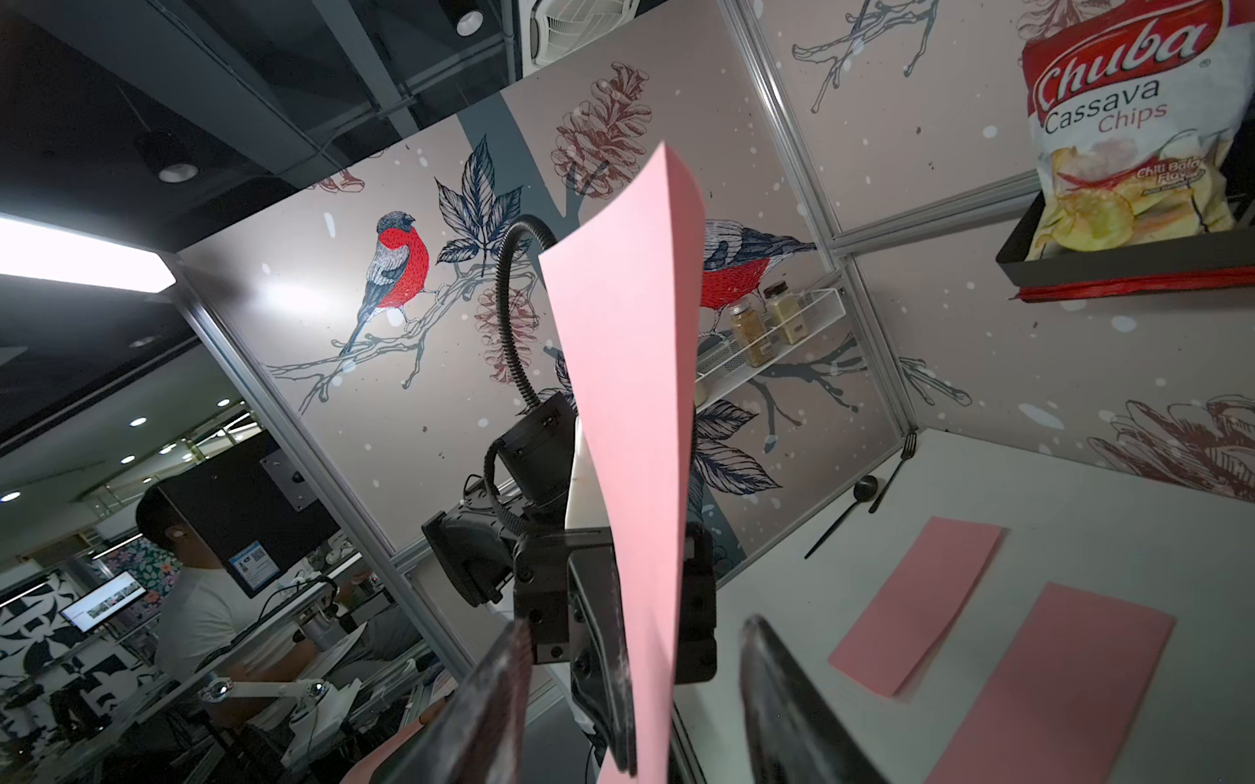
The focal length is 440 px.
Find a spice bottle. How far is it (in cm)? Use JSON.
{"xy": [782, 303], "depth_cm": 80.6}
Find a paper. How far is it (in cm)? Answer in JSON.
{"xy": [1048, 722], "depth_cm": 44.5}
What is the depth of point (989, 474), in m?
0.74
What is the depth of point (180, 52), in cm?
201.3
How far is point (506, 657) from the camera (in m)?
0.08
